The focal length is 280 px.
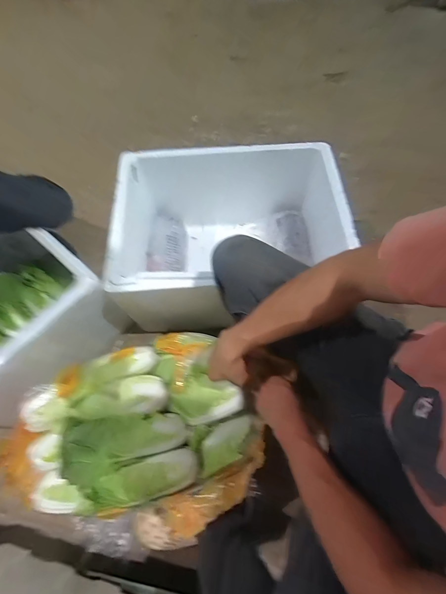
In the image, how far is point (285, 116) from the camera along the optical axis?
1.323 meters

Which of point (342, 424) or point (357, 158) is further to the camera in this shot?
point (357, 158)

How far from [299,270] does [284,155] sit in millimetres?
484

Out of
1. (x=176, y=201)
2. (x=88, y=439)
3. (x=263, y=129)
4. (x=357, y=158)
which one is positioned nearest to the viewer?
(x=88, y=439)

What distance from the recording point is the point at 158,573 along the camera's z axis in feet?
2.266

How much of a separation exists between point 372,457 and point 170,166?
85.2 cm

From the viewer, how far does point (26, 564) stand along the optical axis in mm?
533

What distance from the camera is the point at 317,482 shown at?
378 mm

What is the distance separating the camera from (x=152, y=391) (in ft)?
2.014

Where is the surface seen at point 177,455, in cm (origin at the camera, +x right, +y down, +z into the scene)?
(-9.6, 33.1, 57.9)

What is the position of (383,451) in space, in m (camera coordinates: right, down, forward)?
(0.235, 0.226, 0.404)

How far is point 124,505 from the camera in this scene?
1.822 feet

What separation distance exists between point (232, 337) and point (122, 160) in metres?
0.646

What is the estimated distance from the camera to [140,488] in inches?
21.98

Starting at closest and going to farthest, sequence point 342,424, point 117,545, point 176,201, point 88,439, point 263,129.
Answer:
point 342,424 < point 88,439 < point 117,545 < point 176,201 < point 263,129

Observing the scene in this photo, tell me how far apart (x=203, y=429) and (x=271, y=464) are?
0.297 m

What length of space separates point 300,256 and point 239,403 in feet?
1.684

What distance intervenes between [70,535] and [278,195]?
1.131 m

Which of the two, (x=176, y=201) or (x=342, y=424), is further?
(x=176, y=201)

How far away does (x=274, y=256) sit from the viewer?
19.41 inches

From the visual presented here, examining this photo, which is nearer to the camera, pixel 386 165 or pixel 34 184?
pixel 34 184

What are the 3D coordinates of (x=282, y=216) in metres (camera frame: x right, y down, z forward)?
(0.204, -0.277, 0.950)

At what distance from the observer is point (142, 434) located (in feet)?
1.915
